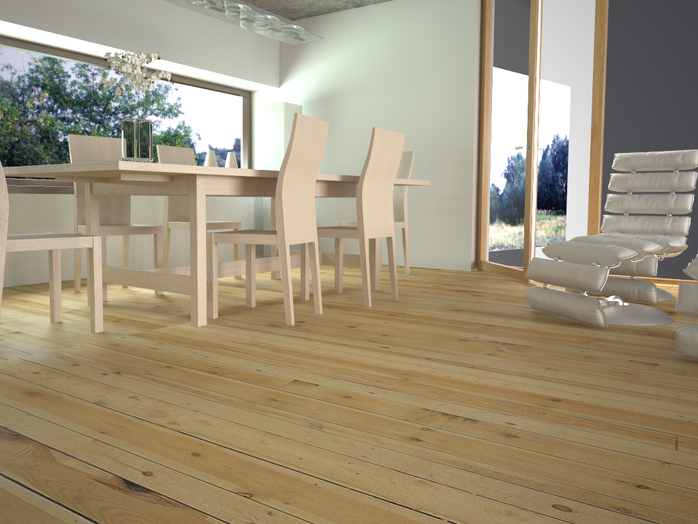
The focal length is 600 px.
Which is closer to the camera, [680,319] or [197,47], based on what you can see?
[680,319]

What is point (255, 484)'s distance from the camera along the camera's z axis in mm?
1287

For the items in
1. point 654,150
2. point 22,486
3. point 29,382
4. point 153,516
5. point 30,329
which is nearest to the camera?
point 153,516

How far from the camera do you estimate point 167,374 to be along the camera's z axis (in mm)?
2097

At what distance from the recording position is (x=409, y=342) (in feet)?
8.50

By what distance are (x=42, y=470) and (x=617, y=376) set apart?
5.86 feet

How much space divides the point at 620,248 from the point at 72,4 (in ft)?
13.4

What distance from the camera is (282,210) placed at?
2908 millimetres

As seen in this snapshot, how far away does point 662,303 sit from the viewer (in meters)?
3.64

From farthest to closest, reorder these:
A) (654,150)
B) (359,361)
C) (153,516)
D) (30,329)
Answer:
(654,150), (30,329), (359,361), (153,516)

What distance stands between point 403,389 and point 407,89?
4.07 meters

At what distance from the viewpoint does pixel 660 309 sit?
345cm

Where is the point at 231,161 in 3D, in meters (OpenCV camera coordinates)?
(-1.16, -0.82, 5.98)

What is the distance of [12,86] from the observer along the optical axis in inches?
178

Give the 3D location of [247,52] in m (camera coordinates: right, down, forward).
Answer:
(-1.00, -1.88, 5.95)

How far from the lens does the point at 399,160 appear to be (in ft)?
12.1

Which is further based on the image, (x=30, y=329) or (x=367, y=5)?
(x=367, y=5)

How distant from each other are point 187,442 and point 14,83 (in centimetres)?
406

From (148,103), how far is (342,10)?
2057 mm

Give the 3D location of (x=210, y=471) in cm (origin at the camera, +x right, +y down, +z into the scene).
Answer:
(-31, 51, 135)

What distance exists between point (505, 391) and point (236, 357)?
1.01 meters

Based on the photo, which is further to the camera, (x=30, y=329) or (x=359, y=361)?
(x=30, y=329)

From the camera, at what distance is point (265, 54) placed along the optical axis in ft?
20.3
